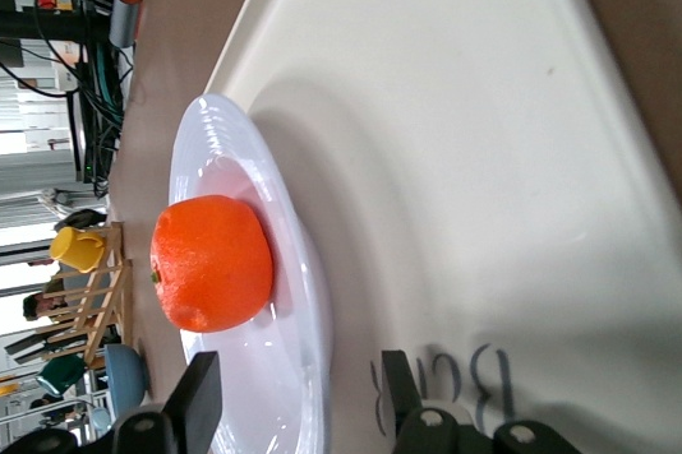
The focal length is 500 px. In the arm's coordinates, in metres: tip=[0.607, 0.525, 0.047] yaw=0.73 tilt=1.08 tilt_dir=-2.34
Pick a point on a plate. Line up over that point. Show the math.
Plate: at (271, 443)
Going straight down, the gripper lands at: (398, 343)
Gap right in the picture ≈ -0.073 m
Gap up in the picture ≈ -0.081 m
Picture right, in the arm's axes = (cos(yaw), sin(yaw)) = (cos(0.73), sin(0.73)) = (0.745, 0.667)
Picture up, in the arm's axes = (-sin(yaw), cos(yaw)) = (-0.667, 0.745)
Move = gap right × picture right + gap up × picture up = -0.073 × (0.745, 0.667) + (-0.081) × (-0.667, 0.745) = (0.000, -0.109) m
Goal = tip + move = (0.607, 0.525) + (0.000, -0.109) = (0.607, 0.416) m
Length of the move = √(0.000² + (-0.109)²) = 0.109 m
Lined up already (within 0.02 m)? 0.109 ≥ 0.02, so no
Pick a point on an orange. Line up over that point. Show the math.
Orange: at (211, 258)
Going straight down, the gripper lands at: (398, 343)
Gap right in the picture ≈ -0.093 m
Gap up in the picture ≈ 0.015 m
Picture right, in the arm's axes = (cos(yaw), sin(yaw)) = (cos(0.73), sin(0.73)) = (0.745, 0.667)
Picture up, in the arm's axes = (-sin(yaw), cos(yaw)) = (-0.667, 0.745)
Move = gap right × picture right + gap up × picture up = -0.093 × (0.745, 0.667) + 0.015 × (-0.667, 0.745) = (-0.079, -0.051) m
Goal = tip + move = (0.607, 0.525) + (-0.079, -0.051) = (0.528, 0.474) m
Length of the move = √((-0.079)² + (-0.051)²) = 0.094 m
Lined up already (within 0.02 m)? 0.094 ≥ 0.02, so no
